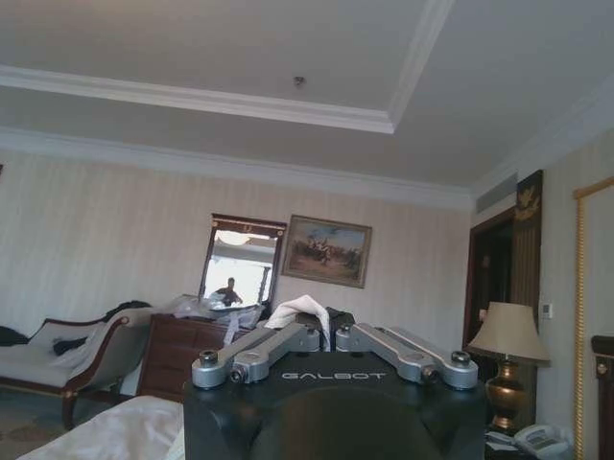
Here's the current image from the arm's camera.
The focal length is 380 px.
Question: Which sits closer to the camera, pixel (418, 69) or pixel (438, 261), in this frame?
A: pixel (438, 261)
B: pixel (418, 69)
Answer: B

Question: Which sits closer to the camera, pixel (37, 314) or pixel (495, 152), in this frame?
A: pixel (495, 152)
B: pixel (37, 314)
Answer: A

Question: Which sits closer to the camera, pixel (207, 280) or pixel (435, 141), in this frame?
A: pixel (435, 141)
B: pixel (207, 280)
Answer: A

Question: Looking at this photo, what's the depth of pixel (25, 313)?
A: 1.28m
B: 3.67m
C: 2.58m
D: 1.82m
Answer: B

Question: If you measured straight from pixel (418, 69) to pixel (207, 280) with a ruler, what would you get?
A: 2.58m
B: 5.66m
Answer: A

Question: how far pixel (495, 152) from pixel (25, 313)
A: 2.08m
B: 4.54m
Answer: B

